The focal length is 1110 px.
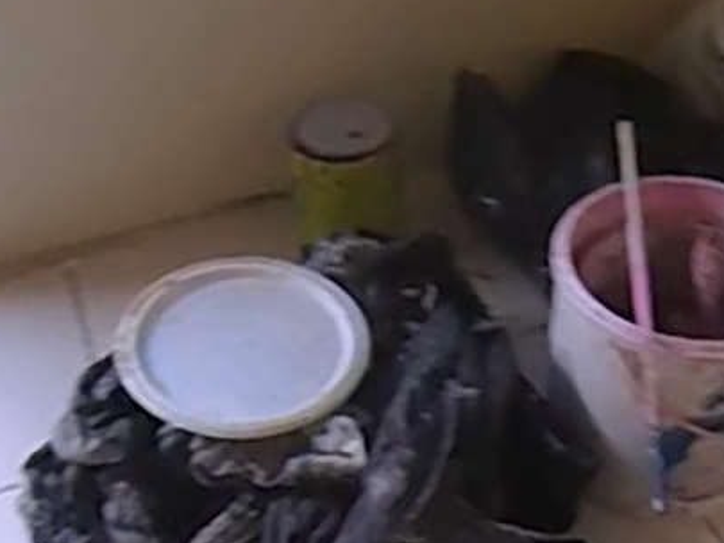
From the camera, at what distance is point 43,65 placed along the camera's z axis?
1.03 metres

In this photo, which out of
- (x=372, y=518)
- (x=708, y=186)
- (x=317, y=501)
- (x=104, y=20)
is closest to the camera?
(x=372, y=518)

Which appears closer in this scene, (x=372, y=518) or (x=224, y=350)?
(x=372, y=518)

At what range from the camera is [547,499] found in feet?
2.51

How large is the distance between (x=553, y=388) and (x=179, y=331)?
0.29 metres

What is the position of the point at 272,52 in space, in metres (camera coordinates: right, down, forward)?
(-0.097, -0.237, 1.200)

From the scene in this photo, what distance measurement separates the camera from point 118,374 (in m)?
0.78

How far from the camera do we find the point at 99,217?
3.903 ft

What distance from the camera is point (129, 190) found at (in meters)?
1.19

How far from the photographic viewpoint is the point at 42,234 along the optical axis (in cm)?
116.7

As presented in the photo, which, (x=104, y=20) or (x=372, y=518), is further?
(x=104, y=20)

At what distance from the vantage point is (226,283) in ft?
2.75

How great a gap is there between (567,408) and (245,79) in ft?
1.81

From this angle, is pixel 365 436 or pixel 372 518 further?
pixel 365 436

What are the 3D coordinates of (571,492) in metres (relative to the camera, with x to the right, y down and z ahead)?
(0.146, 0.154, 0.769)

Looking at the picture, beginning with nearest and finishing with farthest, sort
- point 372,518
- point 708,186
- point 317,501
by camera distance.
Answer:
point 372,518 → point 317,501 → point 708,186

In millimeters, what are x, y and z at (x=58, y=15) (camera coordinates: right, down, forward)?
(-274, -231, 1000)

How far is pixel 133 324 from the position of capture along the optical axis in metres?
0.81

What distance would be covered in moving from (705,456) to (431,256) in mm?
255

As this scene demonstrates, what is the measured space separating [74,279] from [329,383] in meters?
0.38

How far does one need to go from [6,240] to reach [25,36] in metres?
0.25

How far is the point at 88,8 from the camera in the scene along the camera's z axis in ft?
3.33

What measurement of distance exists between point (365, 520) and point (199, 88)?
2.057 ft
